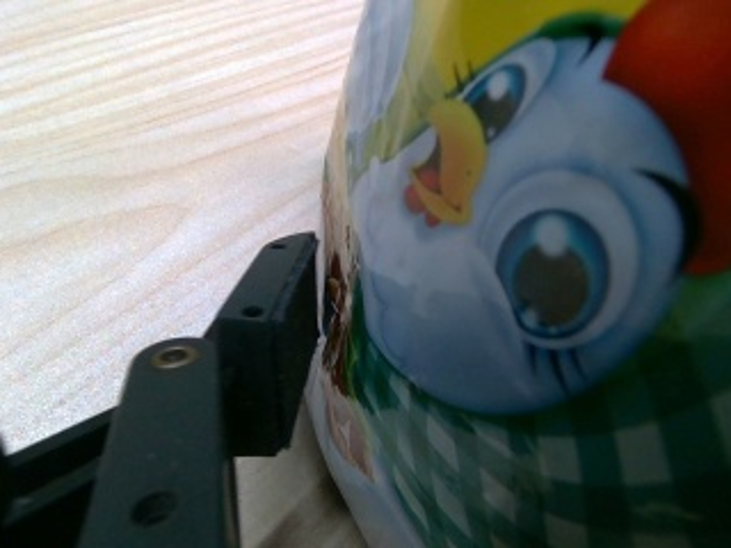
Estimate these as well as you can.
1. Give me the depth of pixel <19, 254>. Tell me briefly.
11.8 centimeters.
2. Estimate the depth separation of pixel <138, 76> relative to pixel <638, 316>. Tell me briefly.
It's 12.0 centimeters deeper.
3. At what distance from the camera does pixel <391, 496> appear? Tell me briefly.
Pixel <391, 496> sits about 7.5 centimeters away.
4. Please identify which of pixel <334, 501> and pixel <700, 156> is nearest the camera. Tell me briefly.
Closer: pixel <700, 156>
5. Tell me the distance between pixel <138, 76> and pixel <489, 124>. Tell me briefly.
About 14.7 centimeters, straight-line.
6. Need depth of pixel <489, 124> from the camera. Tell me briefly.
About 5.2 centimeters.
7. Judging from the image, how far is pixel <638, 316> from pixel <391, 496>? Tell me briefly.
I get 4.8 centimeters.
